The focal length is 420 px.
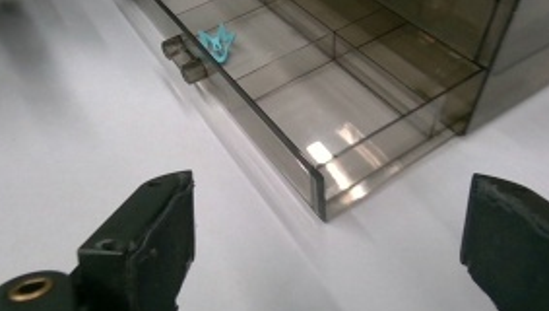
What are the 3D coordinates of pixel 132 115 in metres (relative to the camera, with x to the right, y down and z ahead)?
(-0.073, -0.021, 0.220)

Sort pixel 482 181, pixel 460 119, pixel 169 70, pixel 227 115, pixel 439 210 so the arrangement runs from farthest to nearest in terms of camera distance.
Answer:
pixel 169 70, pixel 227 115, pixel 460 119, pixel 439 210, pixel 482 181

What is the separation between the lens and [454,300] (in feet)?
0.477

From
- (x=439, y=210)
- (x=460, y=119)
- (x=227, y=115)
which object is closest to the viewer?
(x=439, y=210)

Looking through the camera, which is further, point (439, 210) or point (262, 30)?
point (262, 30)

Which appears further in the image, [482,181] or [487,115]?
[487,115]

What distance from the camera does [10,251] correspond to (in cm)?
17.4

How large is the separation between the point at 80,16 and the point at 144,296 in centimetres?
27.0

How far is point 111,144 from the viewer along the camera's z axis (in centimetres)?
20.8

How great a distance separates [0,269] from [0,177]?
0.051m

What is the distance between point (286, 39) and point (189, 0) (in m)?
0.083

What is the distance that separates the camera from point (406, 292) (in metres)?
0.149

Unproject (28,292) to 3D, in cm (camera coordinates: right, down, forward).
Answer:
(-3.6, 2.0, 6.2)

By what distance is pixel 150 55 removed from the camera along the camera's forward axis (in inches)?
9.95

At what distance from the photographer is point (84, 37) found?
0.270 metres

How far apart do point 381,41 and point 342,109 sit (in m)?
0.058

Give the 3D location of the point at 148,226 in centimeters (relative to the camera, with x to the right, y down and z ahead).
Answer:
(-2.1, 1.2, 7.2)

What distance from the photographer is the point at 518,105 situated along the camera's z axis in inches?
7.97

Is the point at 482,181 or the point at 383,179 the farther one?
the point at 383,179

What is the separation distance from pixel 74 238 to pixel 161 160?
0.050m

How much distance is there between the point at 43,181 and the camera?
0.645 ft

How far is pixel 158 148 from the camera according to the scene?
0.204 m

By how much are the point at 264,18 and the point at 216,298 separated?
17.8cm
